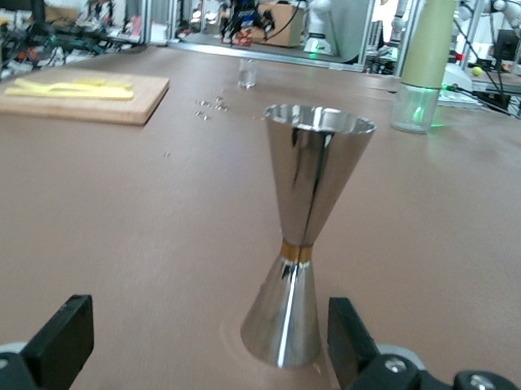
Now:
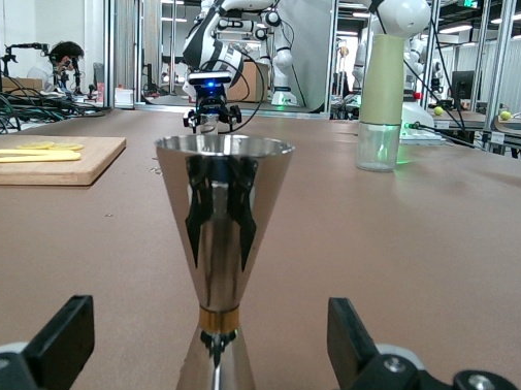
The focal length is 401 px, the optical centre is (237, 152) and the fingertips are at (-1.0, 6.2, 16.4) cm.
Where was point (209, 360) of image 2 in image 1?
[286, 282]
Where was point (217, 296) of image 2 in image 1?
[297, 234]
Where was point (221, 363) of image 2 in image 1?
[295, 286]
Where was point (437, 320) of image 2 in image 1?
[459, 272]
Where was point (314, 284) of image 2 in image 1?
[353, 231]
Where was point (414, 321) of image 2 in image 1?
[438, 271]
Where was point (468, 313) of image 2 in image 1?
[487, 269]
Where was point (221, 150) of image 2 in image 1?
[311, 122]
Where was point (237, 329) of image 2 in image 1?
[309, 262]
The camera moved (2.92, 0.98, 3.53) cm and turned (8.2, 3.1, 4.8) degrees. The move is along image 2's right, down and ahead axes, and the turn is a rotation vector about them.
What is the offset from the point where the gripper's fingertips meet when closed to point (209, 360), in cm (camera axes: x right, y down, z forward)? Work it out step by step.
Same point in image 1: (286, 282)
Lens distortion: small
Without the rotation = (286, 282) rotated by (-8.2, -3.1, -4.8) degrees = (280, 344)
Parallax in x = 280 - 209 = 71 px
Pixels from centre = 280 - 237 = 43 px
Depth = (focal length · move right - pixels from centre · move ahead) / parallax = (401 · 2.92 - 43 · 3.53) / 71 = (1170.92 - 151.79) / 71 = 1019.13 / 71 = 14.4 cm
Right of the camera = (x - centre x) · depth / focal length = (209 - 237) · 14.4 / 401 = -1.0 cm
Down from the camera = (y - centre y) · depth / focal length = (360 - 152) · 14.4 / 401 = 7.5 cm
Offset = (right, down, depth) - fingertips = (-1.0, 7.5, 14.4) - (-1.0, 6.2, 16.4) = (0.0, 1.3, -2.0) cm
If I closed now, would that point be between the fingertips? maybe
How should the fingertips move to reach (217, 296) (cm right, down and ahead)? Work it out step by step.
Same point in image 1: (297, 234)
Lens distortion: small
Without the rotation = (297, 234) rotated by (-8.2, -3.1, -4.8) degrees = (286, 290)
Parallax in x = 286 - 217 = 69 px
Pixels from centre = 286 - 237 = 49 px
Depth = (focal length · move right - pixels from centre · move ahead) / parallax = (401 · 2.92 - 49 · 3.53) / 69 = (1170.92 - 172.97) / 69 = 997.95 / 69 = 14.5 cm
Right of the camera = (x - centre x) · depth / focal length = (217 - 237) · 14.5 / 401 = -0.7 cm
Down from the camera = (y - centre y) · depth / focal length = (296 - 152) · 14.5 / 401 = 5.2 cm
Offset = (right, down, depth) - fingertips = (-0.7, 5.2, 14.5) - (-1.0, 6.2, 16.4) = (0.3, -1.0, -1.9) cm
If I closed now, would that point be between the fingertips? maybe
